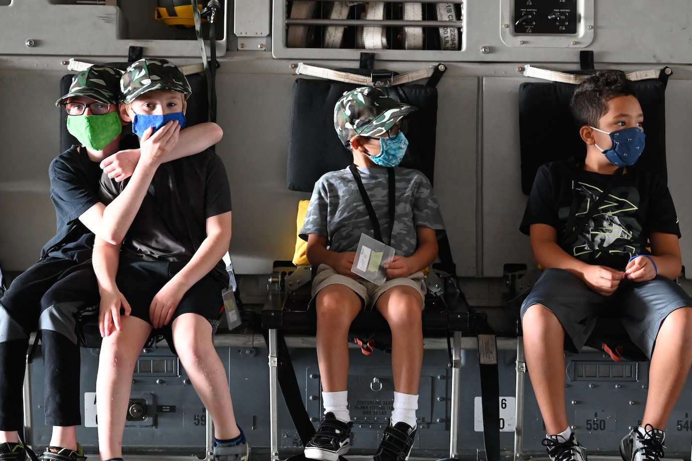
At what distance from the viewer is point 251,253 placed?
3.51 meters

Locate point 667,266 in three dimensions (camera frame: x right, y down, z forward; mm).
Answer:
(1227, 137, 2855)

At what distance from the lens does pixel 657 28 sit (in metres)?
3.46

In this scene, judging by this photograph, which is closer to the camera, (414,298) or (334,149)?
(414,298)

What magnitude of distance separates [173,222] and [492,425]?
1.38 meters

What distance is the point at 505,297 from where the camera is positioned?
3.41 meters

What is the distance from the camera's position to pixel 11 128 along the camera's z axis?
356cm

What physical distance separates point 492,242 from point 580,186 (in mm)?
551

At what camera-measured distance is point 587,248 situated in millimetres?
2964

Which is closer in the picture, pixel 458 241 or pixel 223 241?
pixel 223 241

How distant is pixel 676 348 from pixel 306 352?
54.9 inches

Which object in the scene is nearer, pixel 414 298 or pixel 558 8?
pixel 414 298

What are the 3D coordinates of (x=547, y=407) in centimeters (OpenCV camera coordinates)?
(69, 60, 257)

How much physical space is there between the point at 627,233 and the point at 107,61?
2.39 meters

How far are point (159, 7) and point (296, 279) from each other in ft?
5.05

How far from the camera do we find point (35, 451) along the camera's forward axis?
3145 mm

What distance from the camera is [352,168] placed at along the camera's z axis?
3091mm

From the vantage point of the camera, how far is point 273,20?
353 cm

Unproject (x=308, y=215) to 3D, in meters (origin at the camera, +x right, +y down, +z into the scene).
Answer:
(-0.15, -0.06, 3.05)

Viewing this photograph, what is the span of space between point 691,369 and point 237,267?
6.55 feet

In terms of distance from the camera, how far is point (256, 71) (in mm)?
3540
